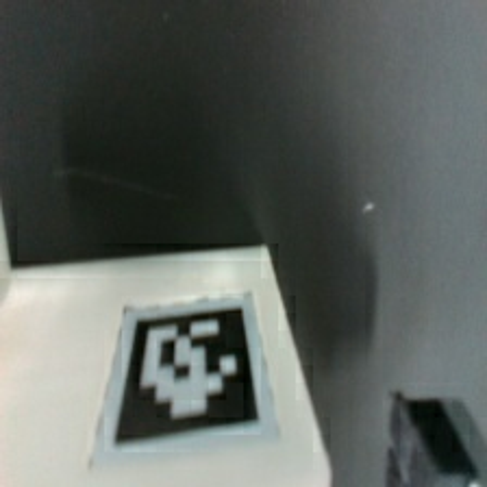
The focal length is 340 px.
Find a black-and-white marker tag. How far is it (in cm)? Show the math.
Location: (194, 375)
Opposite edges: (109, 385), (264, 366)
Size in pixels = sqrt((264 - 109)^2 + (385 - 366)^2) = 156 px
True size ≈ 2.6 cm
Distance = focal length * true size / size in pixels = 340 * 2.6 / 156 = 5.7 cm
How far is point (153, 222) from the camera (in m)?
0.081
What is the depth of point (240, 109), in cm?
7.8
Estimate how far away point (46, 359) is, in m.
0.061
